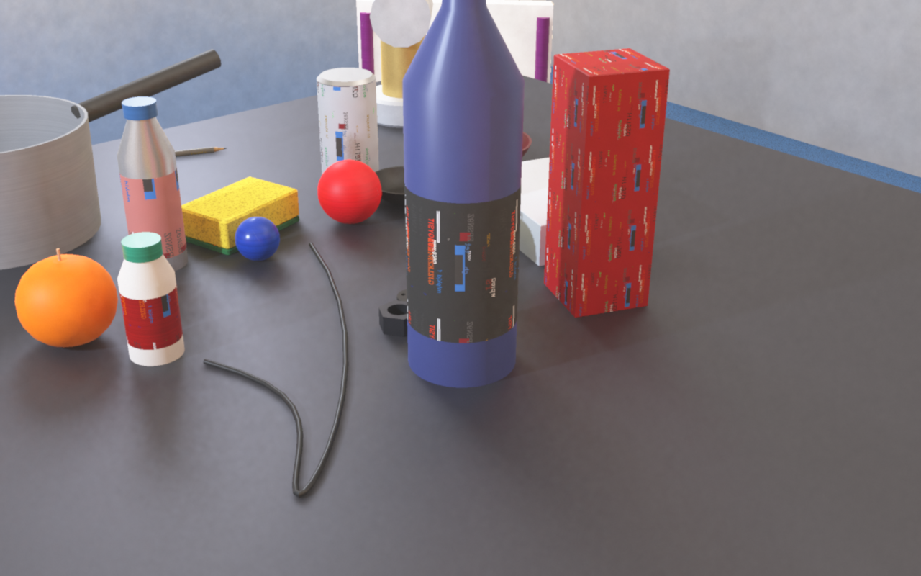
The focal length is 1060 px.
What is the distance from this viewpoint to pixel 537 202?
106.1 cm

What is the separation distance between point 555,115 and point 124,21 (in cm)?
316.5

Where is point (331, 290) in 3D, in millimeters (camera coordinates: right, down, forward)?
(-119, 2, 982)

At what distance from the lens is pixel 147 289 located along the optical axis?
83.0 centimetres

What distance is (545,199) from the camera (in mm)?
1070

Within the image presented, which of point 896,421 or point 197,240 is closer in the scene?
point 896,421

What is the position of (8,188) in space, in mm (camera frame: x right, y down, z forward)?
(-419, -93, 989)

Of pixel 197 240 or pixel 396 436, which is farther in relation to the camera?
pixel 197 240

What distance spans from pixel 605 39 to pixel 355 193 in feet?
12.58

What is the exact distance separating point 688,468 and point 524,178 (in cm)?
46.1

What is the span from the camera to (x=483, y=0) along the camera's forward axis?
0.73 metres

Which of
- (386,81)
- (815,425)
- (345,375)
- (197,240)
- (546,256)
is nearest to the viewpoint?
(815,425)

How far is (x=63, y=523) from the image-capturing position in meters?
0.69

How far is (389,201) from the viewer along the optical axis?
1.15 m

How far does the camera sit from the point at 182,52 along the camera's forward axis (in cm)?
389.0

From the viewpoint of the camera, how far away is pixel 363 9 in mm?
2285

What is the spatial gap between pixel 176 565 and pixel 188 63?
0.68 metres
